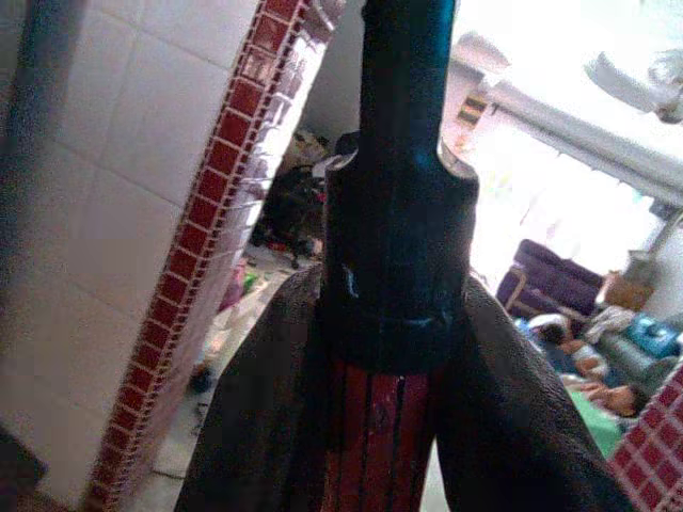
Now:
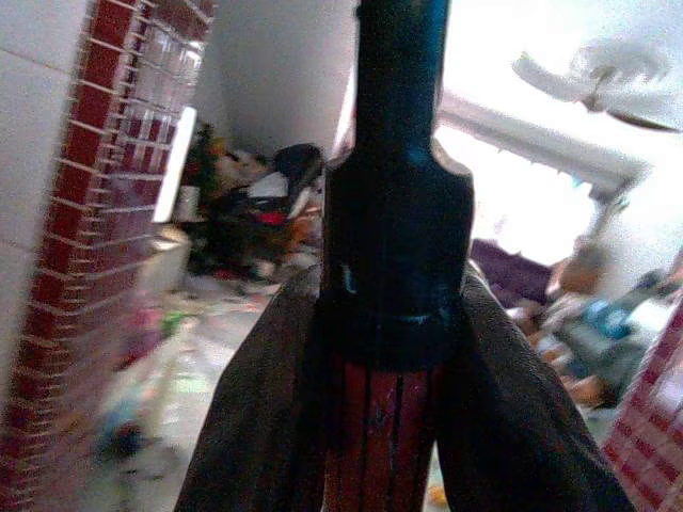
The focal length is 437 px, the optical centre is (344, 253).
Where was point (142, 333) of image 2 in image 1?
[232, 286]
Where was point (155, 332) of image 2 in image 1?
[239, 288]
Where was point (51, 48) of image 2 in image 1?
[226, 52]
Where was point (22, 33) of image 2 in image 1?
[207, 40]
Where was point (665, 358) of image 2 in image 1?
out of view
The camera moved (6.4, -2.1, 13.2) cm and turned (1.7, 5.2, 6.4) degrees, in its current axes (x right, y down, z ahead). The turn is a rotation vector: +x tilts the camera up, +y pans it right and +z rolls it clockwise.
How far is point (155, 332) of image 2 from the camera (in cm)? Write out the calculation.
Same point in image 1: (239, 288)
Lens distortion: small
Corrected for the turn = (239, 288) rotated by (-1.7, -5.2, -6.4) degrees = (201, 316)
Disparity in x = 201 − 155 = 46 px
Pixels from centre = 201 − 344 = -143 px
Depth = (focal length × move right − pixels from centre × move ahead) / disparity = (437 × 6.4 − (-143) × 13.2) / 46 = (2796.8 − (-1887.6)) / 46 = 4684.4 / 46 = 101.8 cm
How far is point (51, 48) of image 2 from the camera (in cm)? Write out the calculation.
Same point in image 1: (226, 52)
Lens distortion: small
Corrected for the turn = (226, 52) rotated by (-1.7, -5.2, -6.4) degrees = (162, 78)
Disparity in x = 162 − 51 = 111 px
Pixels from centre = 162 − 344 = -182 px
Depth = (focal length × move right − pixels from centre × move ahead) / disparity = (437 × 6.4 − (-182) × 13.2) / 111 = (2796.8 − (-2402.4)) / 111 = 5199.2 / 111 = 46.8 cm
